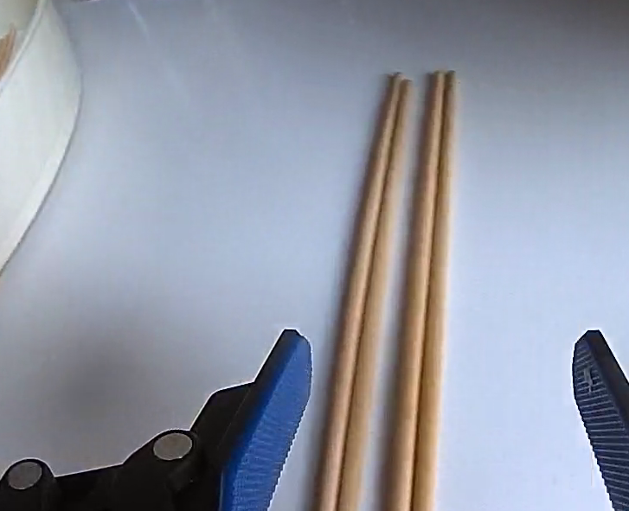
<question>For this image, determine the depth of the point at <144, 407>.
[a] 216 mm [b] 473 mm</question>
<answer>[a]</answer>
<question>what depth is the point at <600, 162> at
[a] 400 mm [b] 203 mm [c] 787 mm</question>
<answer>[b]</answer>
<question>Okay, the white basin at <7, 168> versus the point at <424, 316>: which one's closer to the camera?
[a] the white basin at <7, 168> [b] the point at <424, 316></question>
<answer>[b]</answer>
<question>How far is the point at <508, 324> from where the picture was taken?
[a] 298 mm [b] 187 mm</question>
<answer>[b]</answer>
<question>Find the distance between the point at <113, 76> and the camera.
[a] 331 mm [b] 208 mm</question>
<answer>[a]</answer>
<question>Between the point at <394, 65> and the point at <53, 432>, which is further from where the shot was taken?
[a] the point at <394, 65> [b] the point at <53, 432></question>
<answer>[a]</answer>
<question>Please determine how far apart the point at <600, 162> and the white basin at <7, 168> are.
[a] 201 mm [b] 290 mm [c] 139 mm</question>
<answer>[b]</answer>
